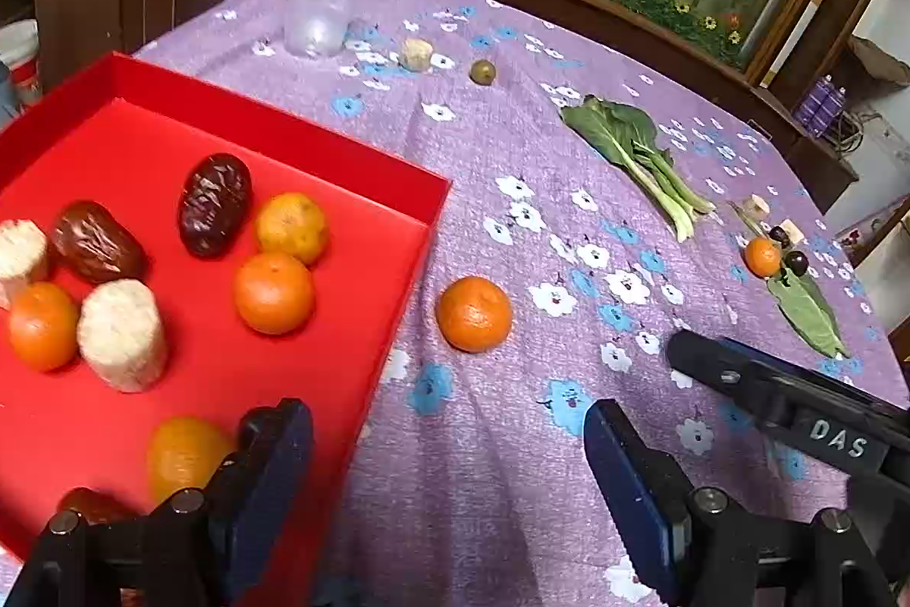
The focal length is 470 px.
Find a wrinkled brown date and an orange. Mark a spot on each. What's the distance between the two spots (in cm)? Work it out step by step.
Wrinkled brown date: pixel (217, 189), depth ≈ 18.6 cm
Orange: pixel (474, 309), depth ≈ 20.1 cm
Offset in the image plane ≈ 12.6 cm
Depth offset = 20.1 − 18.6 = 1.5 cm
Distance = √(offset in the image plane² + depth offset²) = √(12.6² + 1.5²) = 12.7 cm
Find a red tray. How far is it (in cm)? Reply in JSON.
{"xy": [124, 104], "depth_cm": 22.9}
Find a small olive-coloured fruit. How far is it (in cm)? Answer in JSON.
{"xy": [482, 73], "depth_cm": 39.7}
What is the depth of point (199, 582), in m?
0.051
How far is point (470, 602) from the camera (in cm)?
14.0
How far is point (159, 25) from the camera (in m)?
1.081
